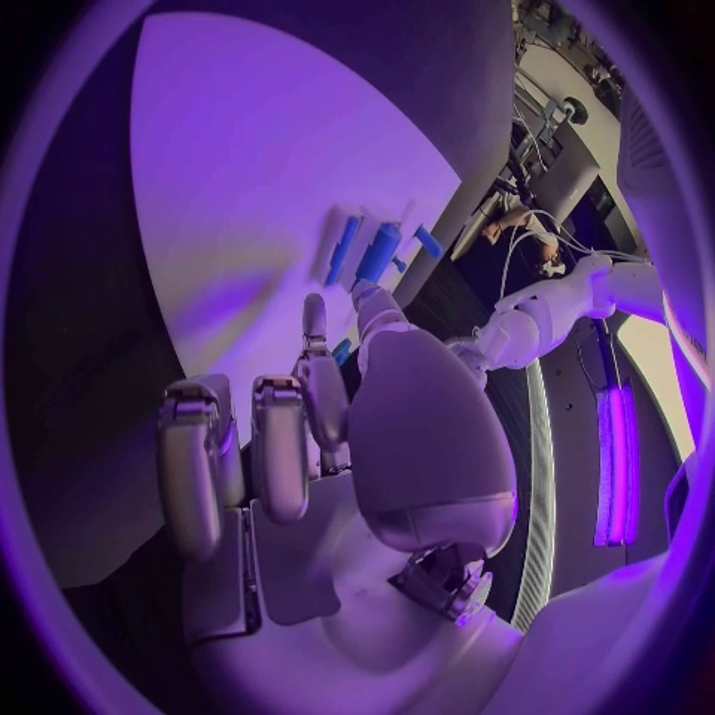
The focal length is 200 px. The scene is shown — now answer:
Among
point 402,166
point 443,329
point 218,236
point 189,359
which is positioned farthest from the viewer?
point 443,329

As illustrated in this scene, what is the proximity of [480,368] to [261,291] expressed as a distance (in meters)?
0.35

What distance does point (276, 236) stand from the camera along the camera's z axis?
0.10 metres

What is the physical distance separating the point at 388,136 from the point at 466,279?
2.92 m

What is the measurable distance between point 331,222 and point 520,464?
91.53 inches

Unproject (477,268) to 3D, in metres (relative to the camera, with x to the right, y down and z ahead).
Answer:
(1.690, -0.949, 2.297)

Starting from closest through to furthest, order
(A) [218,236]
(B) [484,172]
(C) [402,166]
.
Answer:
(A) [218,236] → (C) [402,166] → (B) [484,172]

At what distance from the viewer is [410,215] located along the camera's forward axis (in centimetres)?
20.7

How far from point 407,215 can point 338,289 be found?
10.5 cm

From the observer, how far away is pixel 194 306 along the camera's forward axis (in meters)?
0.09

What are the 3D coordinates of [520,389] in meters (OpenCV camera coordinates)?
(2.241, 0.349, 2.099)

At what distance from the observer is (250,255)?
0.318ft

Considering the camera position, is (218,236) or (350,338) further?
(350,338)

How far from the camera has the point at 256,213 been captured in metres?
0.08

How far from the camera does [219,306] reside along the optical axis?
0.10 metres

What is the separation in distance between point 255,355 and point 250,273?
76 millimetres

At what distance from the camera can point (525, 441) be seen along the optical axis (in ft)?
5.44

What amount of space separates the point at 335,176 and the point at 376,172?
0.129ft

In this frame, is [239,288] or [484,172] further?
[484,172]

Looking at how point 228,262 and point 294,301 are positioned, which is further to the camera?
point 294,301

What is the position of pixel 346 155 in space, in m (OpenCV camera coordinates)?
(-0.003, -0.095, 0.095)

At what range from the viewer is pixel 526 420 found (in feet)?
6.14

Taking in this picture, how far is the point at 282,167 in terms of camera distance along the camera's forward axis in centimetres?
7.5
